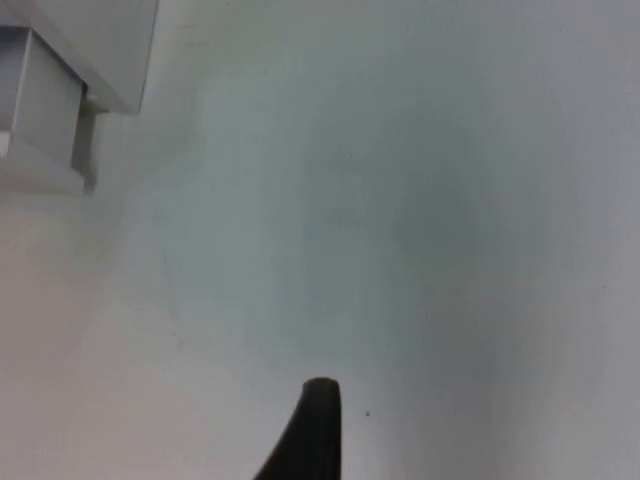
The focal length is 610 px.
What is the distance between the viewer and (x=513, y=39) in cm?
37.6

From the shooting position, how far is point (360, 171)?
1.198 feet

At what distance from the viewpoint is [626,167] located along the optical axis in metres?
0.35

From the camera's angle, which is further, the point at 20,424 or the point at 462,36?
the point at 462,36

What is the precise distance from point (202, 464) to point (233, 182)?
163 millimetres

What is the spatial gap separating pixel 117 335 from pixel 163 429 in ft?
0.20

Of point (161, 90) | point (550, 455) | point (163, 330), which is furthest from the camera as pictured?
point (161, 90)

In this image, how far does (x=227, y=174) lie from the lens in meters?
0.37

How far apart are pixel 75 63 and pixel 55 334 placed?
0.15 metres

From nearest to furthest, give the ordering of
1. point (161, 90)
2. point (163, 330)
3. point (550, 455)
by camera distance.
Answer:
point (550, 455), point (163, 330), point (161, 90)

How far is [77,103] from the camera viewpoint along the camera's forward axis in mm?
353

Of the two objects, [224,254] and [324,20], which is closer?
[224,254]

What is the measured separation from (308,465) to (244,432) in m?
0.27

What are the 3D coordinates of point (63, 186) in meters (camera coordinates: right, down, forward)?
(-0.145, -0.040, 0.348)

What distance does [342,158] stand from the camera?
368mm

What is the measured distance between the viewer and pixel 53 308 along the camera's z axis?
0.36m

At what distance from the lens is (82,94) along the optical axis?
35.8 cm

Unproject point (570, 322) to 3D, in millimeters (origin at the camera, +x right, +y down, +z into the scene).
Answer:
(138, 36, 337)

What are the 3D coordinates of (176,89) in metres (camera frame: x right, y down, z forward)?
(-0.090, -0.106, 0.386)

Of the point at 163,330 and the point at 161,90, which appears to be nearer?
the point at 163,330

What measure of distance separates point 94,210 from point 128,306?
64 mm

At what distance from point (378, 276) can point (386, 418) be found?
3.11 inches

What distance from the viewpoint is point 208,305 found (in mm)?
354
